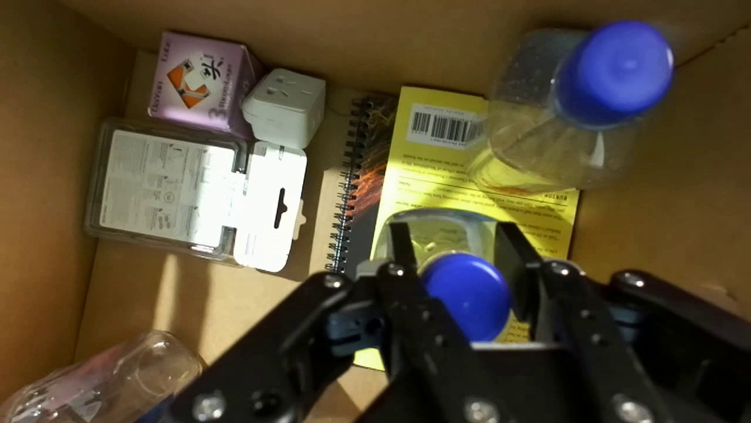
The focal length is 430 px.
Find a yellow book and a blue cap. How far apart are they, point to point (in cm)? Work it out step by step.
Yellow book: pixel (428, 177), depth ≈ 31.1 cm
Blue cap: pixel (466, 296), depth ≈ 14.0 cm
Gap in the image plane ≈ 5.4 cm
Depth gap = 31.1 − 14.0 = 17.1 cm
Straight-line distance = √(gap in the image plane² + depth gap²) = √(5.4² + 17.1²) = 17.9 cm
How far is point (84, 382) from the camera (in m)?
0.281
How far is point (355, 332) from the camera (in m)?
0.119
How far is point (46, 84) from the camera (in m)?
0.294
